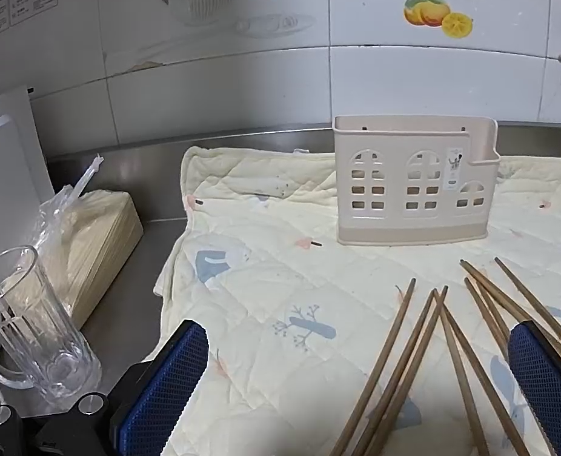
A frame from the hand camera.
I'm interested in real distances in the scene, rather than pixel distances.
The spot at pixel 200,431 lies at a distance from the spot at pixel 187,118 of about 16 in.
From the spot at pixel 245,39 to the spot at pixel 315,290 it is 13 in.
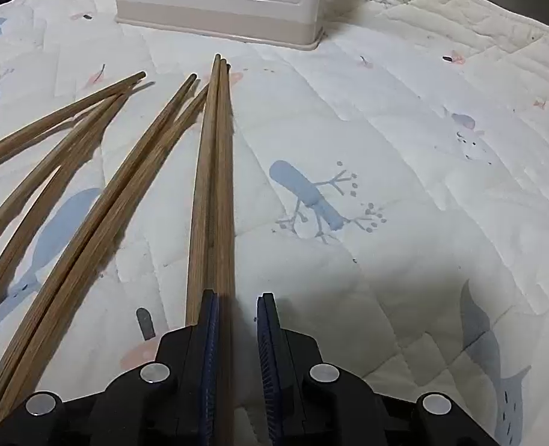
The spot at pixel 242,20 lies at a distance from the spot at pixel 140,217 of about 7 in.
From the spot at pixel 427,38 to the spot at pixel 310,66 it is 6 in.
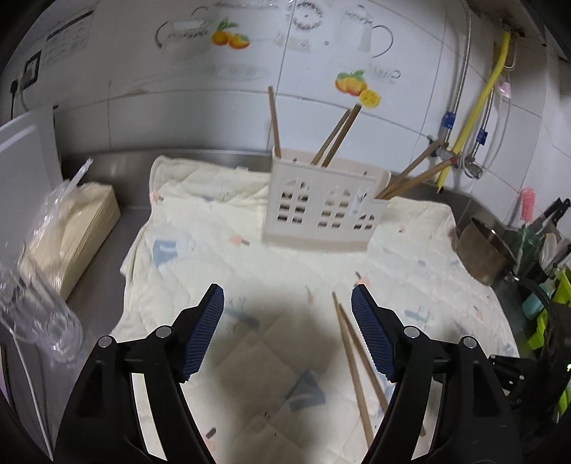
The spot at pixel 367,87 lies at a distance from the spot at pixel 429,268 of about 15 in.
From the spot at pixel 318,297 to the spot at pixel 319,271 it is 2 in.
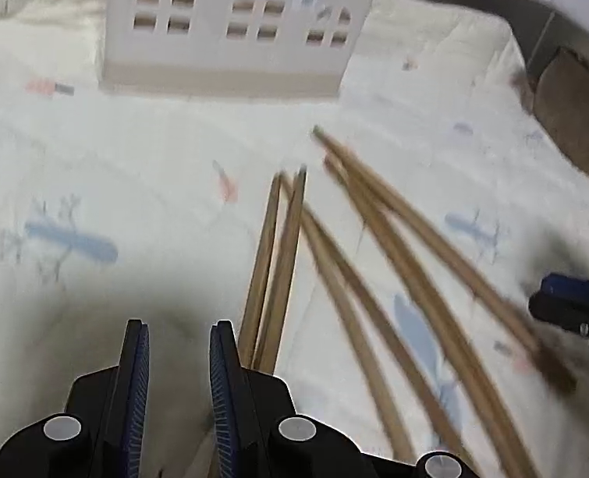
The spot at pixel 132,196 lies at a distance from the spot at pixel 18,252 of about 3 in.
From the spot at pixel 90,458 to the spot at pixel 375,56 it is 18 in.
